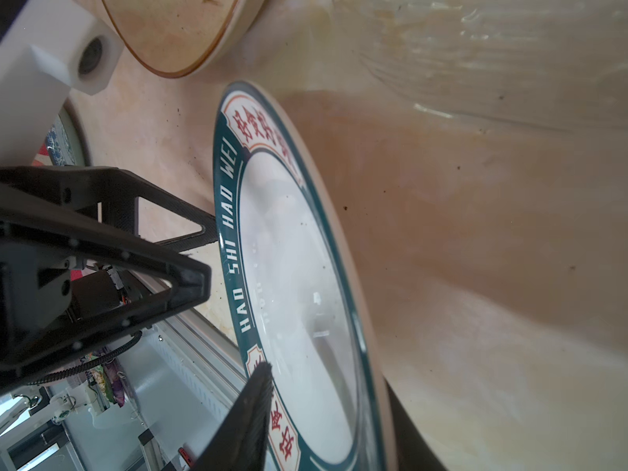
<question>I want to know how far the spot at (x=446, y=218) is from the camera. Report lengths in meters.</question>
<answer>0.109</answer>
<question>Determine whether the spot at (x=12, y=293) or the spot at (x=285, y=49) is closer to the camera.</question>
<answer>spot at (x=12, y=293)</answer>
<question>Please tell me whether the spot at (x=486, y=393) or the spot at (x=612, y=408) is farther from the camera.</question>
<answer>spot at (x=486, y=393)</answer>
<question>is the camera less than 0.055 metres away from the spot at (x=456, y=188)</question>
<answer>No.</answer>
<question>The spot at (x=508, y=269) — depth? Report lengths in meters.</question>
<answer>0.102</answer>
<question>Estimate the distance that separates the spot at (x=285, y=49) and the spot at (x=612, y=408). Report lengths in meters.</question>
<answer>0.192</answer>
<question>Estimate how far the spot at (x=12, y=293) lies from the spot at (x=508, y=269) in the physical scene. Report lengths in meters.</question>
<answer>0.176</answer>
